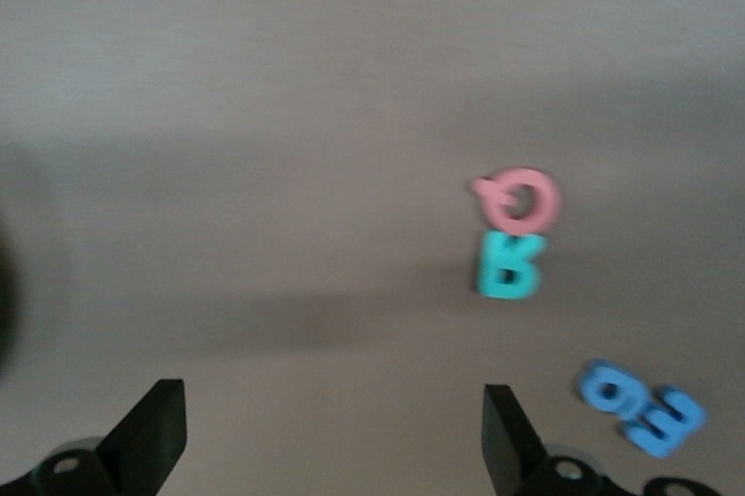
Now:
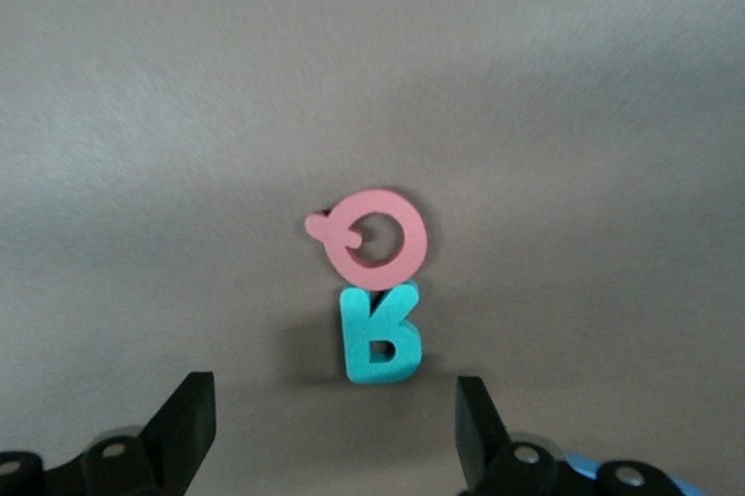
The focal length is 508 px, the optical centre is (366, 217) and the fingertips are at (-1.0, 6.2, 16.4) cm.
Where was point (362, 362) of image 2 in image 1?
[491, 282]
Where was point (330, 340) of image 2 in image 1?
[471, 264]
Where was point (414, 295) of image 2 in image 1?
[541, 242]
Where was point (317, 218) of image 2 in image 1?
[480, 181]
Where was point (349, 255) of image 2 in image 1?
[498, 209]
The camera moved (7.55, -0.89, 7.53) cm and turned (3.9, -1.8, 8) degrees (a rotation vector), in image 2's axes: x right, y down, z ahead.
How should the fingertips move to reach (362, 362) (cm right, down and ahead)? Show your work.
In image 1: (491, 282)
Lens distortion: small
Corrected for the turn = (491, 282) rotated by (-3.9, 1.8, -8) degrees = (520, 299)
Disparity in x = 520 − 362 = 158 px
Pixels from centre = 520 − 366 = 154 px
Depth = (focal length × move right − pixels from centre × move ahead) / disparity = (508 × 7.55 − 154 × 7.53) / 158 = (3835.4 − 1159.62) / 158 = 2675.78 / 158 = 16.9 cm
Right of the camera = (x − centre x) × depth / focal length = (362 − 366) × 16.9 / 508 = -0.1 cm
Down from the camera = (y − centre y) × depth / focal length = (362 − 217) × 16.9 / 508 = 4.8 cm
Offset = (right, down, depth) − fingertips = (-0.1, 4.8, 16.9) − (-1.0, 6.2, 16.4) = (0.9, -1.4, 0.5) cm
If I closed now, would that point be between the fingertips? maybe
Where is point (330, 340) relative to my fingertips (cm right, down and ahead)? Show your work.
In image 1: (471, 264)
Lens distortion: small
Corrected for the turn = (471, 264) rotated by (-3.9, 1.8, -8) degrees = (497, 283)
Disparity in x = 497 − 330 = 167 px
Pixels from centre = 497 − 366 = 131 px
Depth = (focal length × move right − pixels from centre × move ahead) / disparity = (508 × 7.55 − 131 × 7.53) / 167 = (3835.4 − 986.43) / 167 = 2848.97 / 167 = 17.1 cm
Right of the camera = (x − centre x) × depth / focal length = (330 − 366) × 17.1 / 508 = -1.2 cm
Down from the camera = (y − centre y) × depth / focal length = (340 − 217) × 17.1 / 508 = 4.1 cm
Offset = (right, down, depth) − fingertips = (-1.2, 4.1, 17.1) − (-1.0, 6.2, 16.4) = (-0.2, -2.1, 0.7) cm
If I closed now, would that point be between the fingertips? no
